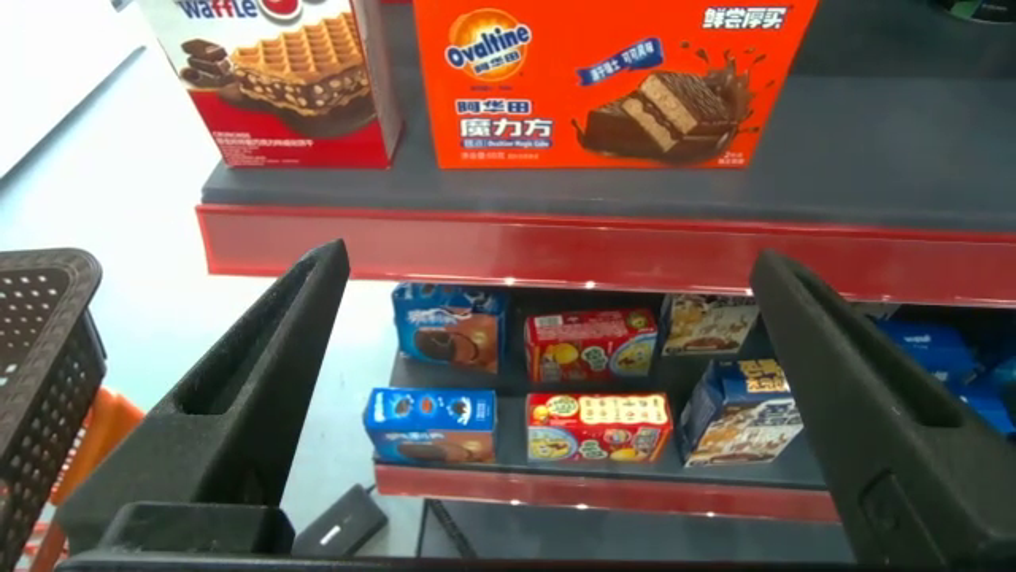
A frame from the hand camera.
To place the red box at (588, 428) at the dark basket at (51, 347), the robot would have to move it horizontally to the left in the image.
Looking at the image, the red box at (588, 428) is positioned relative to the waffle box at (280, 61) in this vertical direction: down.
The horizontal direction the dark basket at (51, 347) must move in the image to reach the waffle box at (280, 61) is right.
The dark blue cracker box at (429, 423), compared to the red box at (588, 428), appears on the left side in the image.
The way the dark blue cracker box at (429, 423) must go, vertically in the frame, to land at the waffle box at (280, 61) is up.
the depth move for the red box at (588, 428) to reach the waffle box at (280, 61), relative to the camera, is closer
the depth move for the dark blue cracker box at (429, 423) to reach the dark basket at (51, 347), relative to the camera, is closer
